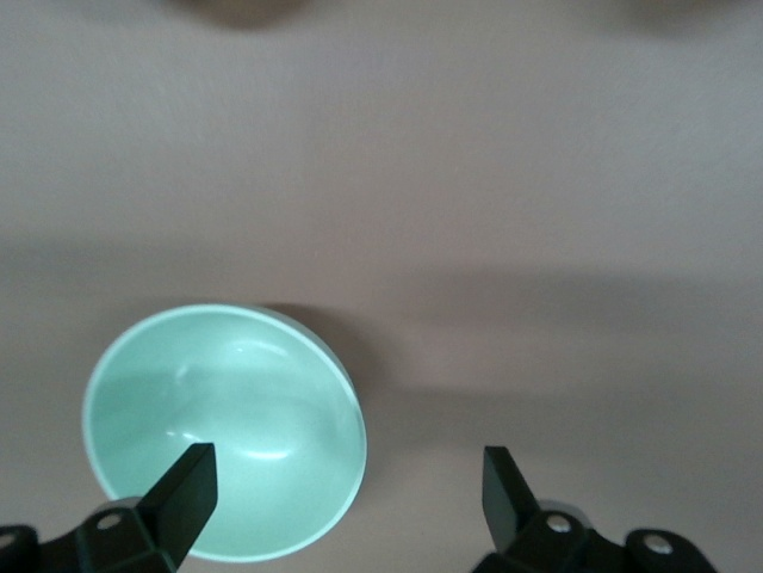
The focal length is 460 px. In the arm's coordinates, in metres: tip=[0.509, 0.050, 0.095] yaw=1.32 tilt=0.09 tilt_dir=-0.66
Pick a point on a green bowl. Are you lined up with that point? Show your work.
Green bowl: at (231, 376)
Going straight down, the gripper lands at: (370, 358)
Offset right in the image ≈ -0.079 m
Offset up in the image ≈ -0.010 m
Image right, in the arm's axes = (cos(yaw), sin(yaw)) = (cos(1.32), sin(1.32)) = (0.248, 0.969)
Image up, in the arm's axes = (-sin(yaw), cos(yaw)) = (-0.969, 0.248)
Move = offset right × image right + offset up × image up = -0.079 × (0.248, 0.969) + (-0.010) × (-0.969, 0.248) = (-0.010, -0.079) m
Target = tip + move = (0.509, 0.050) + (-0.010, -0.079) = (0.499, -0.029) m
Length of the move = √((-0.010)² + (-0.079)²) = 0.080 m
Lined up (within 0.02 m)? 0.080 ≥ 0.02, so no
